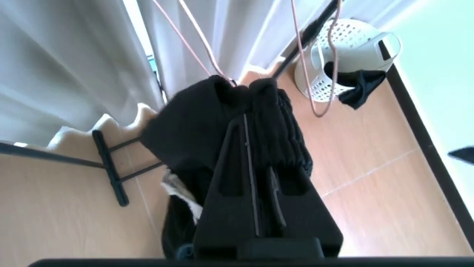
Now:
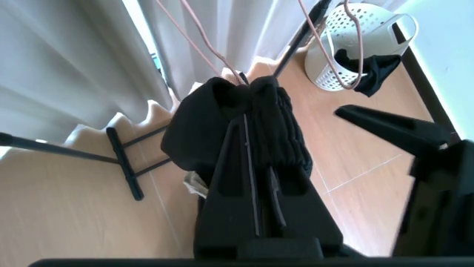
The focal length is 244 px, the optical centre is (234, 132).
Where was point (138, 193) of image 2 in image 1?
[123, 199]
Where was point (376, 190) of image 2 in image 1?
[360, 199]
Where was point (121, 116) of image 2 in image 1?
[108, 117]
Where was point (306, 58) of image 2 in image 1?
[296, 69]
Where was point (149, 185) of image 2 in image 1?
[135, 191]
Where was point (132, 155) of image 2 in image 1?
[118, 159]
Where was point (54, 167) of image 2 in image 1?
[34, 170]
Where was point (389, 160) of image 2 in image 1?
[373, 171]
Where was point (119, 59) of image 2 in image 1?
[111, 62]
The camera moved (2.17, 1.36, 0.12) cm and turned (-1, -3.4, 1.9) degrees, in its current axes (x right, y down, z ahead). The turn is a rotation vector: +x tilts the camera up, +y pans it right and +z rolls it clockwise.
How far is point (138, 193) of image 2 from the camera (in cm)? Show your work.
Match in image 1: (123, 199)
Lens distortion: small
Without the rotation = (123, 199) rotated by (1, 3.4, -1.9) degrees = (143, 196)
Disparity in x = 143 - 138 = 5 px, too small to triangulate
Depth by eye ≈ 119.8 cm
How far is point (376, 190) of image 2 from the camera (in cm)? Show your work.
Match in image 1: (360, 199)
Lens distortion: small
Without the rotation = (360, 199) rotated by (1, 3.4, -1.9) degrees = (380, 192)
Disparity in x = 380 - 376 = 4 px, too small to triangulate
Depth by eye ≈ 133.6 cm
